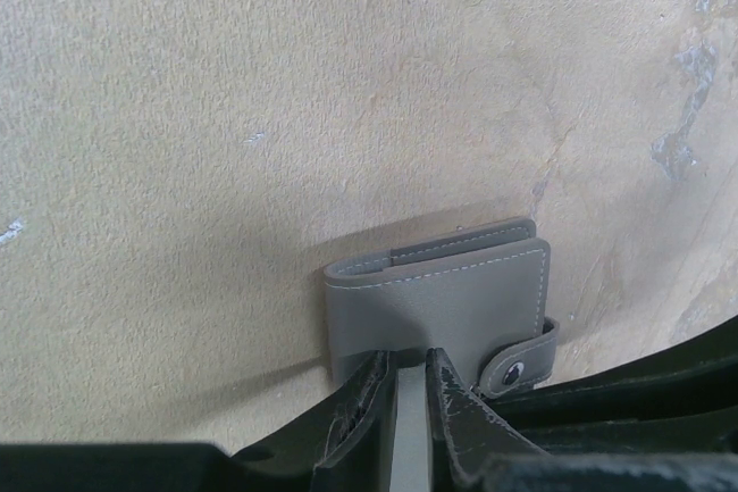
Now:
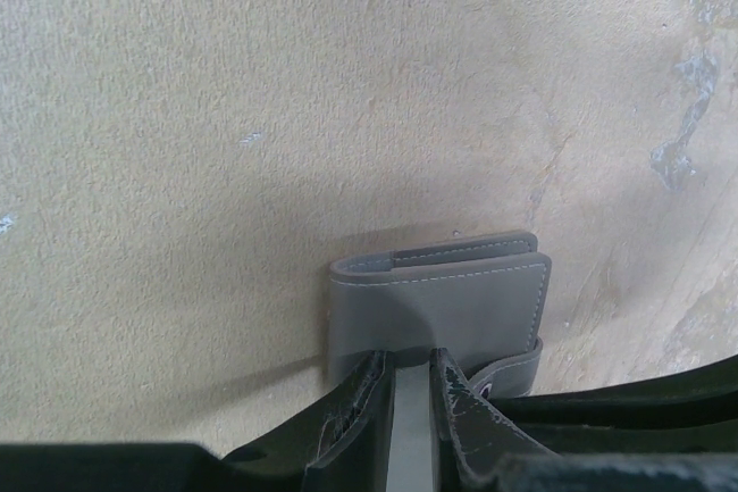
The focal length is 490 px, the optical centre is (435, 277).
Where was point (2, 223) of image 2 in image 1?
[12, 227]
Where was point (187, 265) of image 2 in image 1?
[195, 265]
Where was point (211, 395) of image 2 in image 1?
[221, 395]
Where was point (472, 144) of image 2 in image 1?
[474, 139]
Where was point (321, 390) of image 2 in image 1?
[328, 389]
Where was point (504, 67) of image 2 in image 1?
[504, 61]
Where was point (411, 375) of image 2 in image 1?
[416, 372]
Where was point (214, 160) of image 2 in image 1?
[218, 161]
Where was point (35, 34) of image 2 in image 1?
[40, 39]
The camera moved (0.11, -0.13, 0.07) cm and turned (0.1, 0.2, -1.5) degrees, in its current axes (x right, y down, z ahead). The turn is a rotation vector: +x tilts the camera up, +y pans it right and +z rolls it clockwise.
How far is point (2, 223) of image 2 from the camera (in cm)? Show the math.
Same point in image 1: (12, 227)
Lens distortion: small
Corrected for the turn = (12, 227) rotated by (-0.1, -0.2, 1.5) degrees = (11, 217)
Parallax in x = 11 - 2 = 9 px, too small to triangulate
Depth ≈ 10.0 cm
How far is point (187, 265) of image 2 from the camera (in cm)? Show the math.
Same point in image 1: (195, 265)
Lens distortion: small
Corrected for the turn = (195, 265) rotated by (-0.1, -0.2, 1.5) degrees = (193, 260)
Parallax in x = 193 - 187 = 6 px, too small to triangulate
Depth ≈ 12.2 cm
